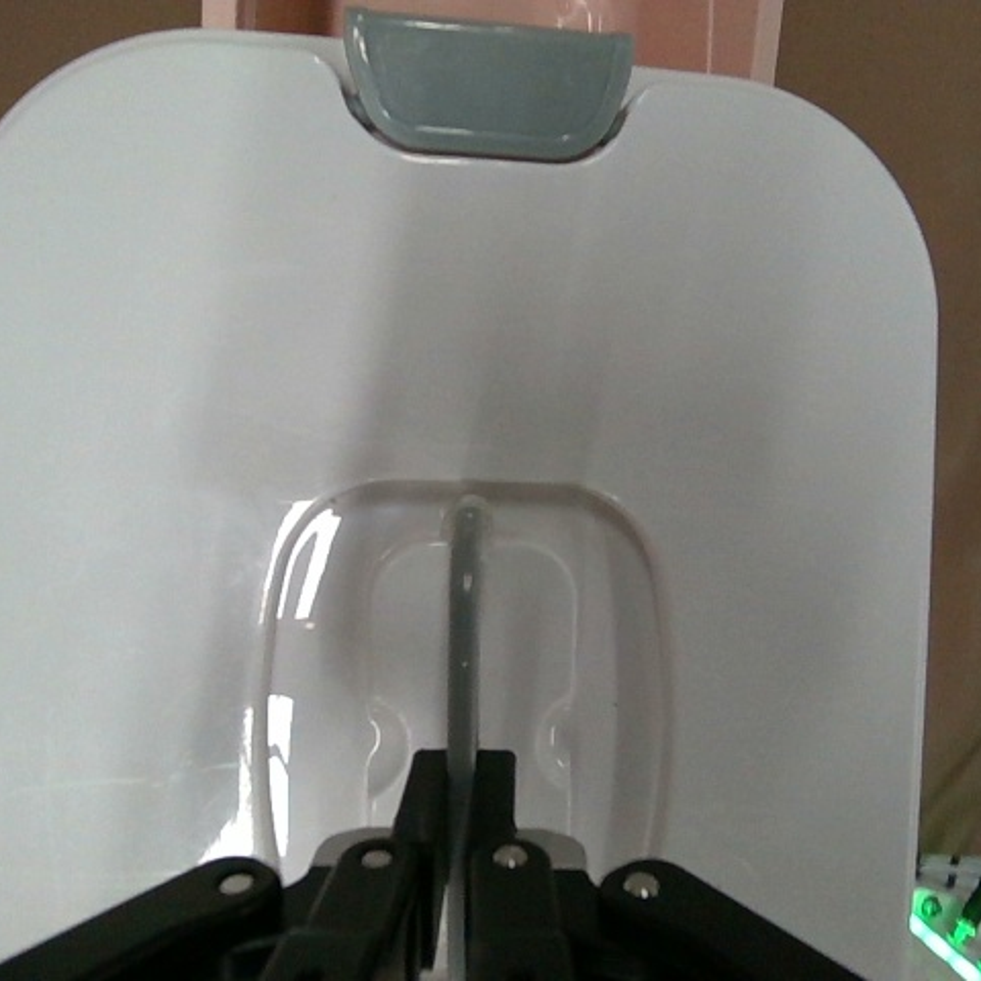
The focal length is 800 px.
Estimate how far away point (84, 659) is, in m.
0.168
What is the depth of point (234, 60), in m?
0.154
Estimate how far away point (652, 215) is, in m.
0.170
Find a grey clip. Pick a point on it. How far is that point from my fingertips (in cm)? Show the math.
Where the fingertips would meet: at (461, 798), depth ≈ 16.4 cm
Grey clip: at (448, 86), depth ≈ 15.8 cm
Ahead = object depth - fingertip depth = 15.8 - 16.4 = -0.6 cm
Right of the fingertips ≈ -0.2 cm
Down from the fingertips ≈ -14.5 cm
Distance = √(ahead² + right² + down²) = √((-0.6)² + (-0.2)² + (-14.5)²) = 14.5 cm
